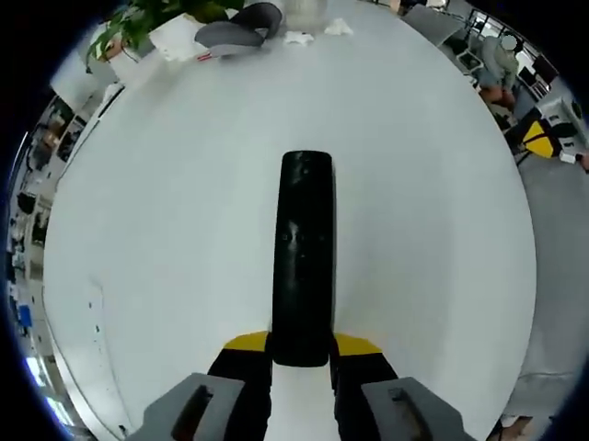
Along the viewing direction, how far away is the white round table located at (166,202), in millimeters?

Around 148 mm

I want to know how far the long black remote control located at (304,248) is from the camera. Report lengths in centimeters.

Around 11.6 cm

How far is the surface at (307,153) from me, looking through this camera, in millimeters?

Around 127 mm

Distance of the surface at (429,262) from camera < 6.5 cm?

No

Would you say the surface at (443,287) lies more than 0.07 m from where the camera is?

Yes

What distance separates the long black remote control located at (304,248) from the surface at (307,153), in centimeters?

Around 6.6 cm

